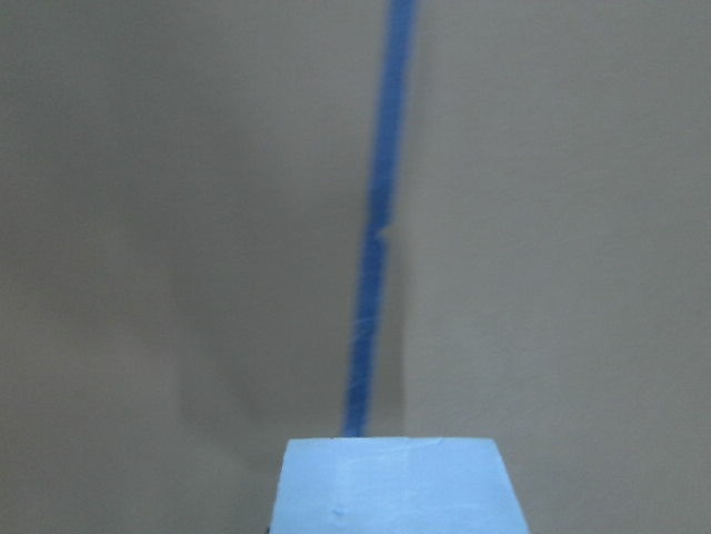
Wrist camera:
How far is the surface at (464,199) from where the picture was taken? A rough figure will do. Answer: I'd say 194 millimetres.
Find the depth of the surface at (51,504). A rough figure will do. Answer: About 206 millimetres from the camera.
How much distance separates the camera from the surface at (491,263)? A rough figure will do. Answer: I'd estimate 200 millimetres.
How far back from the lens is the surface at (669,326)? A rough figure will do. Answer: The depth is 210 millimetres.
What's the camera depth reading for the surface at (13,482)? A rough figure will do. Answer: I'd estimate 203 millimetres.
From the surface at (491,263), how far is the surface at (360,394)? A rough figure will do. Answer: That's roughly 73 millimetres.
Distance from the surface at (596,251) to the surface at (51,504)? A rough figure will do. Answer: 239 millimetres or so.
